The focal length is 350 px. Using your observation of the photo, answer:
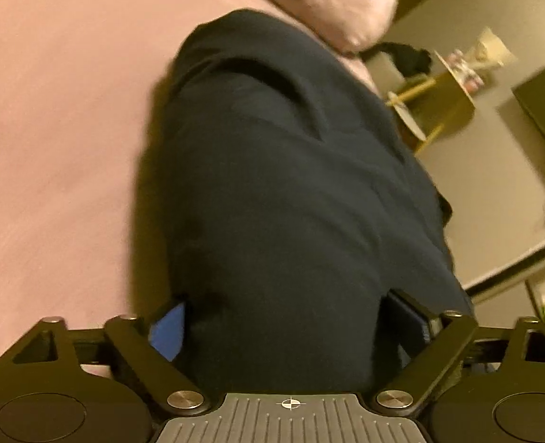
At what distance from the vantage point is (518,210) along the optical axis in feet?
5.055

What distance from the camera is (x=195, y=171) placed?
166 millimetres

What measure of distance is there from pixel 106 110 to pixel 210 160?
115mm

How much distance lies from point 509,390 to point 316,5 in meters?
0.781

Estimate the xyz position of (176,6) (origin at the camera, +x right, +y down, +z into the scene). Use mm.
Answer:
(-124, -268, 372)

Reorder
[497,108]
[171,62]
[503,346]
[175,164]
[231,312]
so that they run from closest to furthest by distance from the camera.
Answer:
[503,346], [231,312], [175,164], [171,62], [497,108]

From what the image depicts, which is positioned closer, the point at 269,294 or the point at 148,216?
the point at 269,294

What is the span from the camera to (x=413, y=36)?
7.925 feet

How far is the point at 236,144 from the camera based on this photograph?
0.168m

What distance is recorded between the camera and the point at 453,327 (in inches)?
3.49

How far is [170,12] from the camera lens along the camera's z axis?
354mm

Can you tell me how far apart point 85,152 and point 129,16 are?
7.85 inches

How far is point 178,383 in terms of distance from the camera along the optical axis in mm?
68

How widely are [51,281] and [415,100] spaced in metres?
2.407

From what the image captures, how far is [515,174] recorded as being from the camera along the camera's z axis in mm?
1591

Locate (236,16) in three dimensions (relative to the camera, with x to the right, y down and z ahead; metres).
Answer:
(-0.030, -0.160, 0.243)

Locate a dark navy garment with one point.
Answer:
(288, 181)

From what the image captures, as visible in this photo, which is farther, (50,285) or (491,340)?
(50,285)

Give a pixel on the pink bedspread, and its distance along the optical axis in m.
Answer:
(27,134), 0.170 m

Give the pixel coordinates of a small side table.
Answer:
(436, 106)
